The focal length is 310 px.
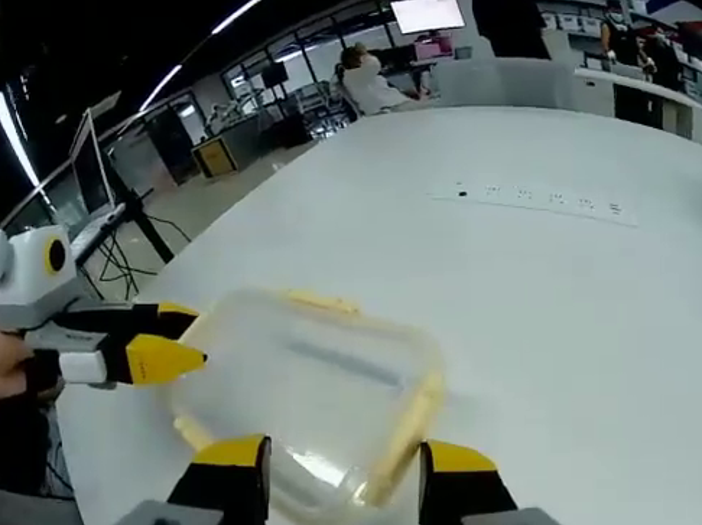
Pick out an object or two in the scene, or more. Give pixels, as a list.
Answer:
- container (311, 380)
- seated person (363, 77)
- yellow latch (412, 408)

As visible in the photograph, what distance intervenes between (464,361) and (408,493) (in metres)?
0.102

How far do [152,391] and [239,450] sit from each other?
0.275 metres

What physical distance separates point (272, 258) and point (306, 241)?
52mm

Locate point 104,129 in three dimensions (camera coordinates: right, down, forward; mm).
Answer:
(-4289, -2532, 3681)

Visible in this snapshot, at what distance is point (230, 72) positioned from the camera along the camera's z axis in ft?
15.626

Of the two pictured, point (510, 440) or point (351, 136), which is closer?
point (510, 440)

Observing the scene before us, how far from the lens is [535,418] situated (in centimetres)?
14.8

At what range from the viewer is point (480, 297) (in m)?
0.240

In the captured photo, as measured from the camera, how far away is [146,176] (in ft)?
14.769

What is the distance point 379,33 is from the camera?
12.184 ft

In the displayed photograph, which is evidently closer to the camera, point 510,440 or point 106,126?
point 510,440

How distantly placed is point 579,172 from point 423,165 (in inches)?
10.11

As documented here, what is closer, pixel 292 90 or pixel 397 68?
pixel 397 68

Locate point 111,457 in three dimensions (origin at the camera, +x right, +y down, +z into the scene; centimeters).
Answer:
(-26.6, 20.9, 20.4)

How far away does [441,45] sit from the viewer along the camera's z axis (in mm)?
2154

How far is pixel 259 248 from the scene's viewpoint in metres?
0.431

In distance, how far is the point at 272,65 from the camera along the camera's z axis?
3598mm
